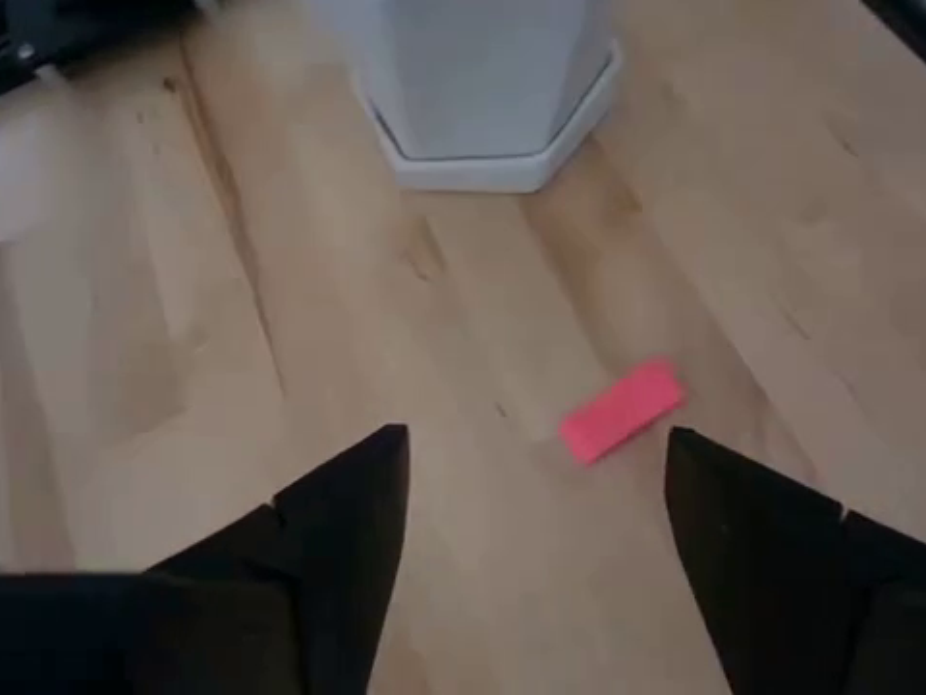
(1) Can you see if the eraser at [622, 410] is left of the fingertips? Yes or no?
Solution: no
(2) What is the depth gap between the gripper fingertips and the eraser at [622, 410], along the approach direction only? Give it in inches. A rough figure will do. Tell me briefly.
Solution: Looks like 5 inches.
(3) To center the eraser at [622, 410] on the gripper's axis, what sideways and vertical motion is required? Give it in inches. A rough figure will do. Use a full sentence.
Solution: It's 2 inches right and 2 inches down in the gripper's frame.
